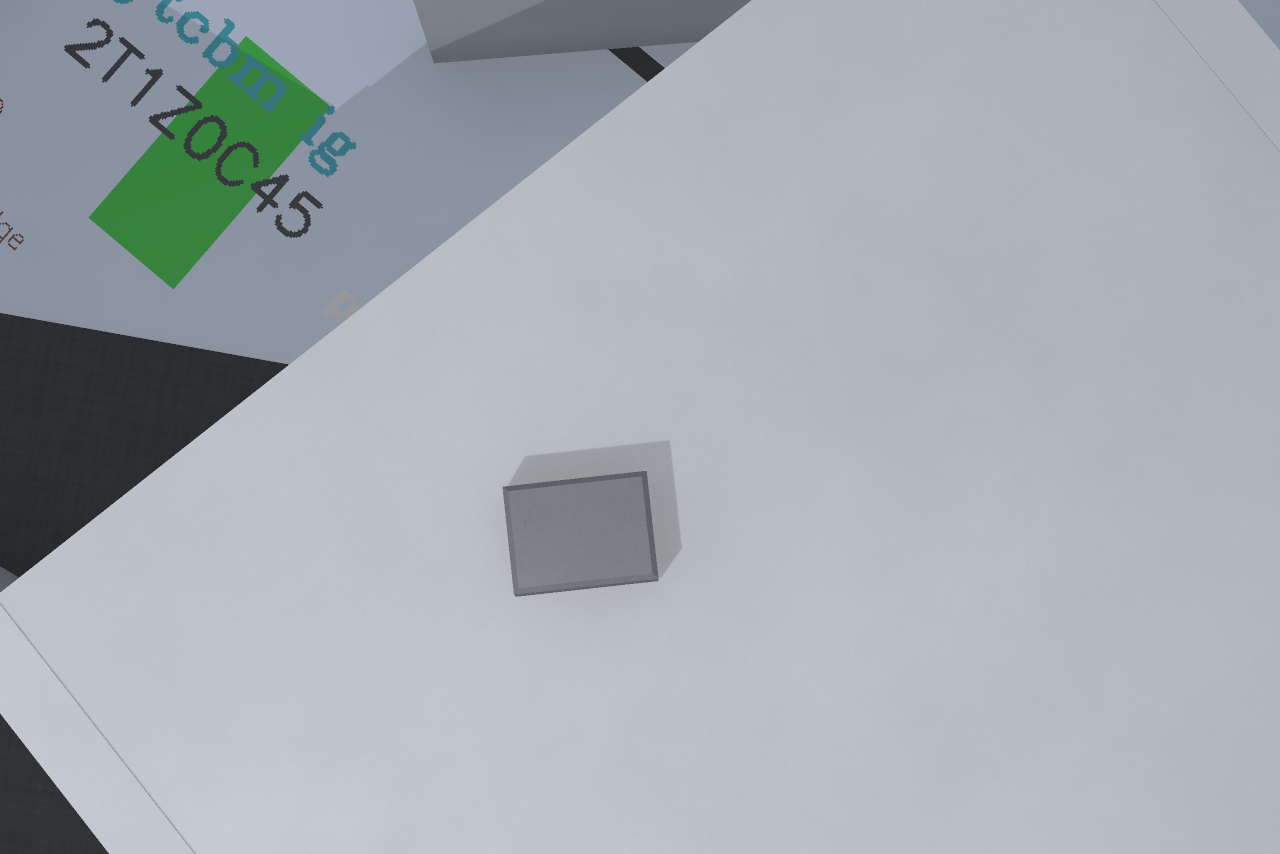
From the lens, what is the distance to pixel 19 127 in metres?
1.06

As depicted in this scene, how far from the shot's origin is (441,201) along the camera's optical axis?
1.06 m

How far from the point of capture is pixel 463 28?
1016mm

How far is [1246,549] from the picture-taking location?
785 millimetres

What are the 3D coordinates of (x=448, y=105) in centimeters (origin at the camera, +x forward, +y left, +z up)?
(106.3, 6.1, 10.2)

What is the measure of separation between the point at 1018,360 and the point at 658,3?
0.836 ft

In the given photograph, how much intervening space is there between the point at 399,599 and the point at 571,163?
111 millimetres

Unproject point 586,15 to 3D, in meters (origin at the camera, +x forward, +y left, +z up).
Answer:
(1.012, 0.016, 0.125)

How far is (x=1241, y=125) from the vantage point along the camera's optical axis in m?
0.80

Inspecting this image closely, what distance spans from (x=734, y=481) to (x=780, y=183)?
7.2 centimetres

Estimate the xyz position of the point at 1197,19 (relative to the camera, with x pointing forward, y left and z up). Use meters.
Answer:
(0.798, -0.133, 0.097)

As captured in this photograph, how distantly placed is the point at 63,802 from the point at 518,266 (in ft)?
1.08

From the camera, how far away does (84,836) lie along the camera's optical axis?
1.04 metres

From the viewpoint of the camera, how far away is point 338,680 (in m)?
0.78

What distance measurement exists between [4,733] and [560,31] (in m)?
0.28

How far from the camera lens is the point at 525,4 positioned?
3.250 feet

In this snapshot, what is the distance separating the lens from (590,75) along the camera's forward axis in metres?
1.06

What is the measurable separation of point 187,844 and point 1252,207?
293 millimetres
